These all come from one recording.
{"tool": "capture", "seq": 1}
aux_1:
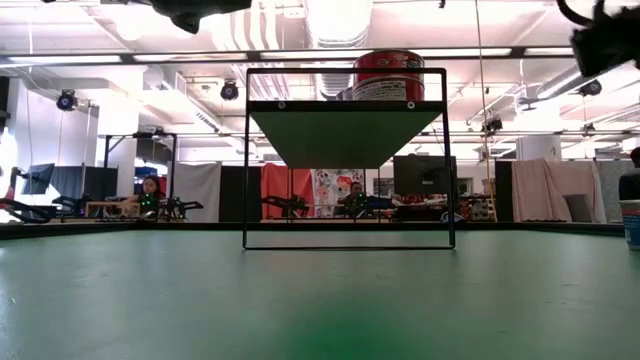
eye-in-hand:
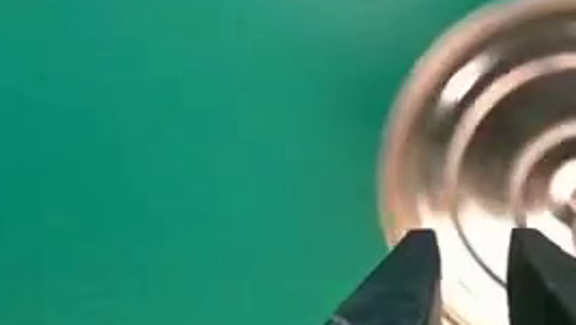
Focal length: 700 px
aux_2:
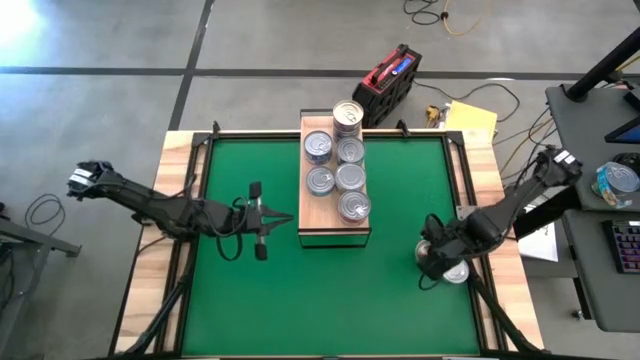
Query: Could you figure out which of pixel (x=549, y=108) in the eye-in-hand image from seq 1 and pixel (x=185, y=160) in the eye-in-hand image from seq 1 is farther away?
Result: Pixel (x=185, y=160) in the eye-in-hand image from seq 1
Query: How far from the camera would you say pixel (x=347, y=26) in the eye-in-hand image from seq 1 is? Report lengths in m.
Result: 0.195 m
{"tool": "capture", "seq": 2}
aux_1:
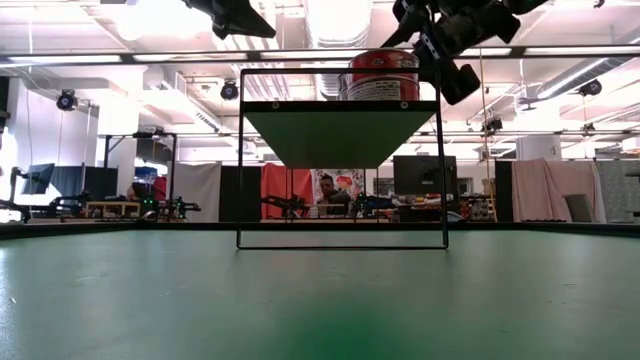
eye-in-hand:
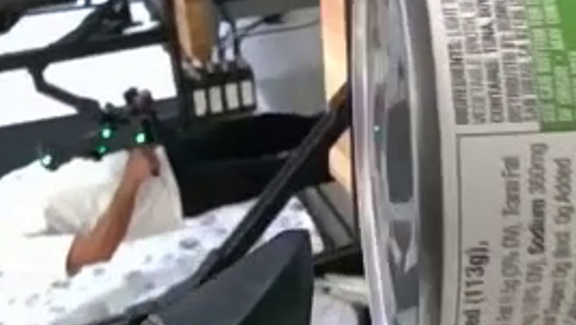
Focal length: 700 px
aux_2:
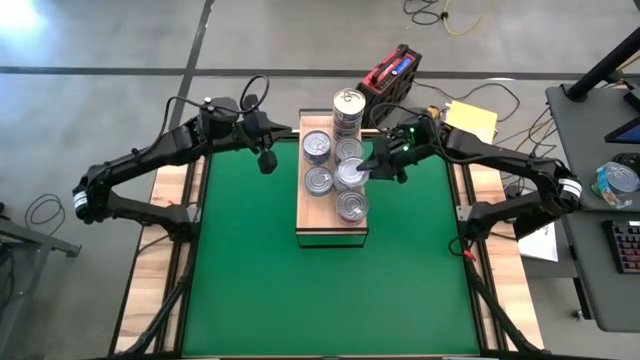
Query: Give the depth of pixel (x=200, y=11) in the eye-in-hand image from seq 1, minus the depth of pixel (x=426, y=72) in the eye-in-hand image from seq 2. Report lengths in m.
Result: 0.121 m
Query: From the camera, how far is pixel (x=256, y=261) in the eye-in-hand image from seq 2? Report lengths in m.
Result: 0.095 m
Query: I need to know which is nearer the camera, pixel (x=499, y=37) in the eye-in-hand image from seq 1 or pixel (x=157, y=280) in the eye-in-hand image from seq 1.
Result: Pixel (x=499, y=37) in the eye-in-hand image from seq 1
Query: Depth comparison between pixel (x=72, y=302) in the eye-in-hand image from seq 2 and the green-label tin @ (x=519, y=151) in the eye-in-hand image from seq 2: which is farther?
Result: Pixel (x=72, y=302) in the eye-in-hand image from seq 2
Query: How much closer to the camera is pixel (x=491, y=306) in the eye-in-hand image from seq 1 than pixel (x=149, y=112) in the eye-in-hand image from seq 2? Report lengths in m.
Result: 1.893 m
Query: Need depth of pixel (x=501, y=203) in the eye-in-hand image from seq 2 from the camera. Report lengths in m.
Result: 0.086 m
